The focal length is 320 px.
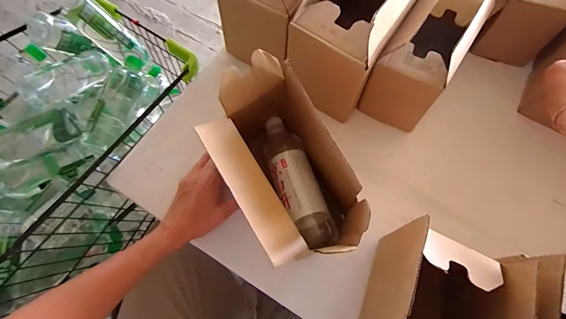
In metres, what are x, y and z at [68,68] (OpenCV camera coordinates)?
(-0.417, -0.176, 0.619)

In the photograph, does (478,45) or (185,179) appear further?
(478,45)

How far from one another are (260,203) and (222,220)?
0.128 m

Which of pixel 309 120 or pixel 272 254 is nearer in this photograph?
pixel 272 254

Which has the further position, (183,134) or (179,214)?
(183,134)

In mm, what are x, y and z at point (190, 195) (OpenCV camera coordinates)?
(-137, 53, 471)

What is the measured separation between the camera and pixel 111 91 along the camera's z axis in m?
0.608

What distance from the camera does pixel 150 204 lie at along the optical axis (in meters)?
0.530

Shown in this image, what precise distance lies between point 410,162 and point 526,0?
1.026ft

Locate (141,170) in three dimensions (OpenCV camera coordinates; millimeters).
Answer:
(-236, 19, 534)

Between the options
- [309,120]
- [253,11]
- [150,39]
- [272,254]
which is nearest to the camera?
[272,254]

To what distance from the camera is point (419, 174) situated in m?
0.546

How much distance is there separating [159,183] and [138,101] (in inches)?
8.13

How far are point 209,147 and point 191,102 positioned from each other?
0.227 meters

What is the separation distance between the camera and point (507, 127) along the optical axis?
0.601 m

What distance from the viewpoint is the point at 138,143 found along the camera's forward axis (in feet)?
1.808

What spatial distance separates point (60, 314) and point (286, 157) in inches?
13.23

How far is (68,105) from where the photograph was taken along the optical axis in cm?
65.0

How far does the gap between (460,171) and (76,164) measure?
71.1cm

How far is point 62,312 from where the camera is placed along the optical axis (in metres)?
0.369

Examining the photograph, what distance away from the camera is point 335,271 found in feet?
1.536

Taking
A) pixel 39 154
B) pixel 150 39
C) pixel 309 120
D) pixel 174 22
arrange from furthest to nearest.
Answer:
pixel 174 22 > pixel 150 39 > pixel 39 154 > pixel 309 120

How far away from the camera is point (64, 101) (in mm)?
636
